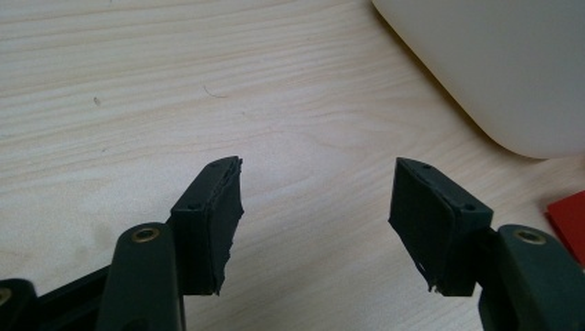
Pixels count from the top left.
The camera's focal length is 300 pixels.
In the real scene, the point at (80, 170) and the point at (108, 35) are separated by 8.5 cm, point to point.
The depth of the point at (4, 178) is 12.0 cm.
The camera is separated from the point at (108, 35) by 16.5 cm.
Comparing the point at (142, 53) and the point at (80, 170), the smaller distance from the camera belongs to the point at (80, 170).
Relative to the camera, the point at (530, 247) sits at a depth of 6.2 cm.
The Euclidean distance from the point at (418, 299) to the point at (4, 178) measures 17.3 cm.
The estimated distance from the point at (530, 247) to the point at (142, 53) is 18.3 cm.
